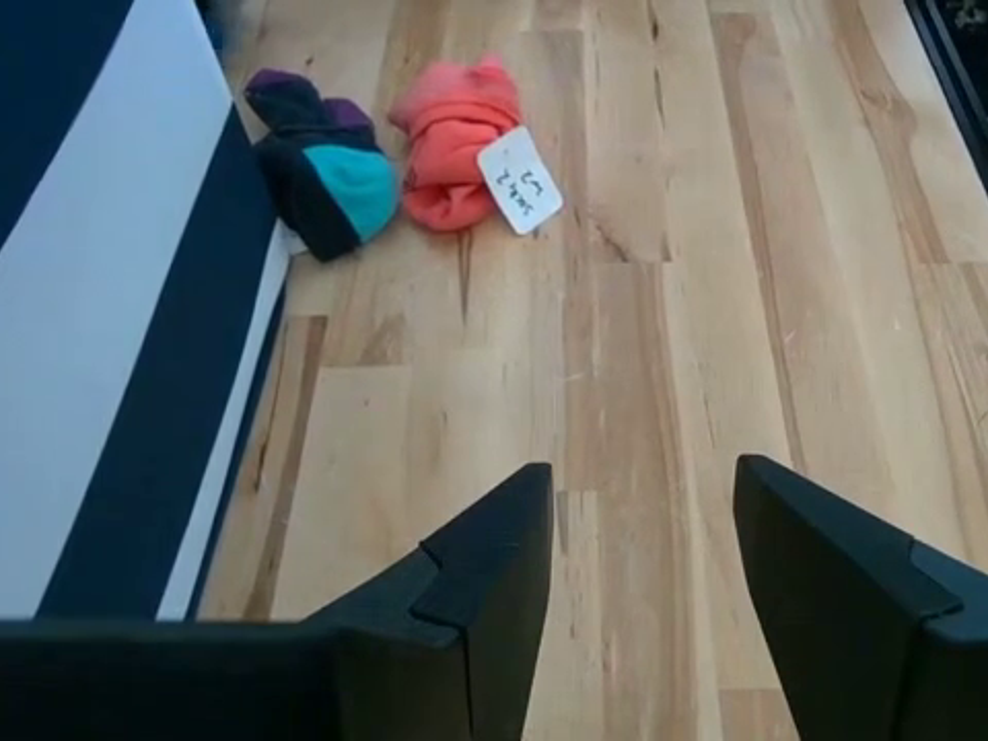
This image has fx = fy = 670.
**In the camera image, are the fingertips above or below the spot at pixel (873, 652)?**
above

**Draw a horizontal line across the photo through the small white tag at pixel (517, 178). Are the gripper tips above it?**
no

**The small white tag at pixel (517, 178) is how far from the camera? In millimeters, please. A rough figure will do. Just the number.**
359

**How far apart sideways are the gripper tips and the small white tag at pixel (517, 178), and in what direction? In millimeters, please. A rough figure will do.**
left by 50

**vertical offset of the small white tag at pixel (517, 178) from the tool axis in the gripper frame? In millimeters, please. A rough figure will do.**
up by 34

